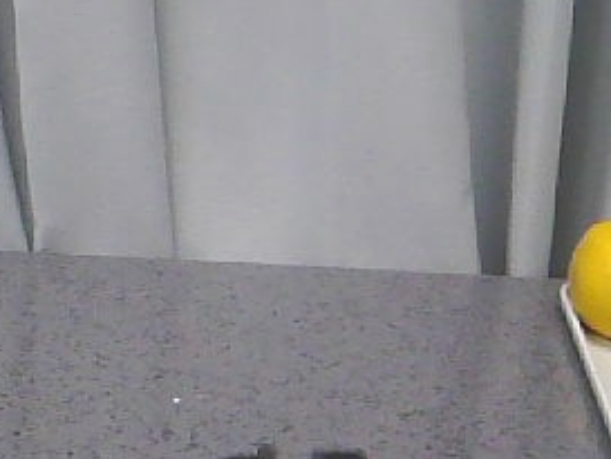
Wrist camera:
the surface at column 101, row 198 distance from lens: 27 inches
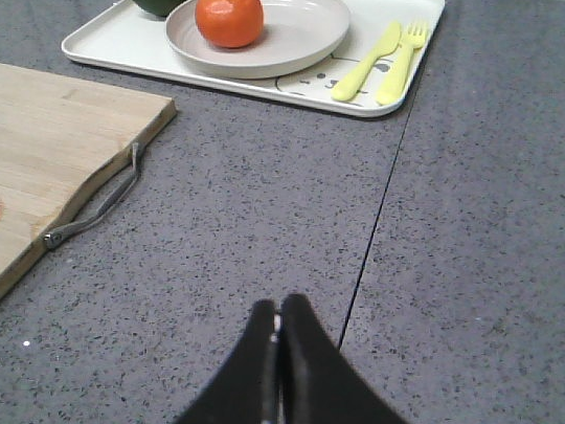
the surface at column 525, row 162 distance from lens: 16 inches
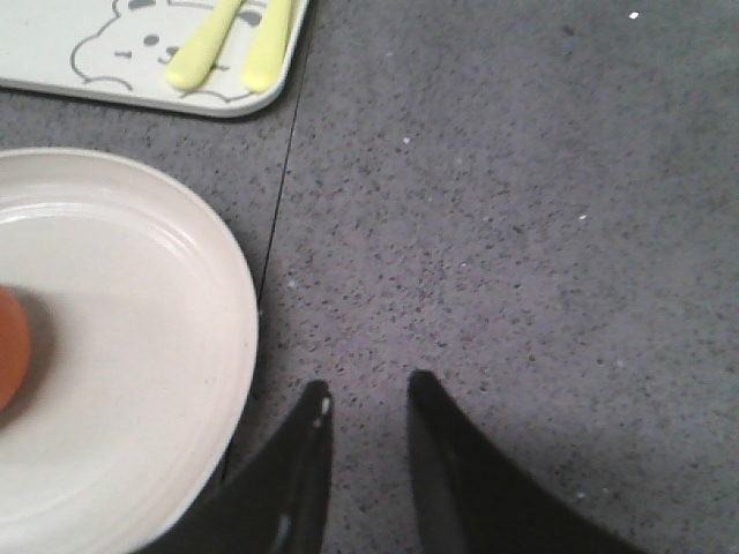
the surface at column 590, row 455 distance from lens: 9 inches
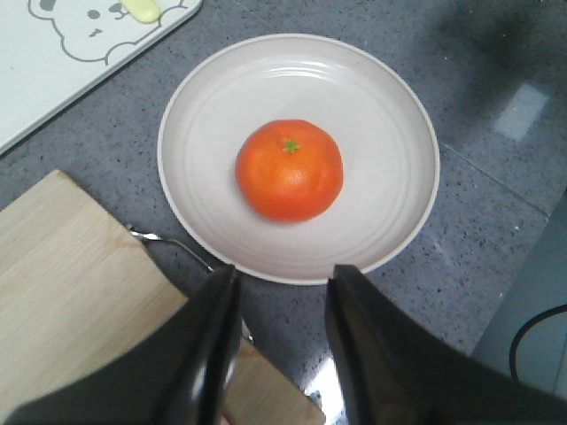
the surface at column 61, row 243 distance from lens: 11 inches
